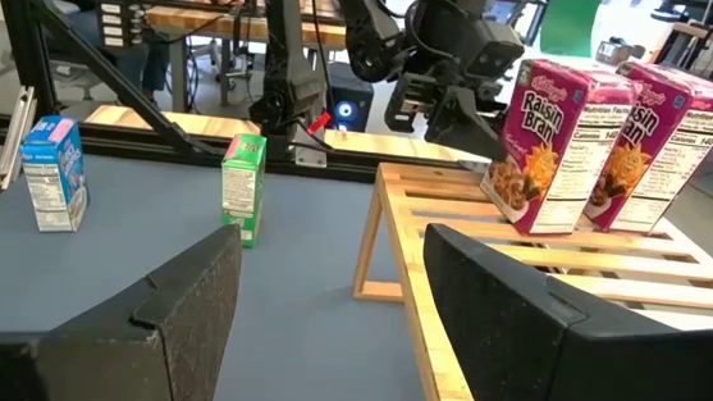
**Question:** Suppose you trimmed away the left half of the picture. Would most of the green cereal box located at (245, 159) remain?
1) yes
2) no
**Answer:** 2)

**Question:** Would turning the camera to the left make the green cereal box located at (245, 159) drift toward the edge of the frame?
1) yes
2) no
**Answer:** 2)

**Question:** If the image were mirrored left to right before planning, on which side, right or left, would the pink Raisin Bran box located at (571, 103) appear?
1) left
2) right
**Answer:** 1)

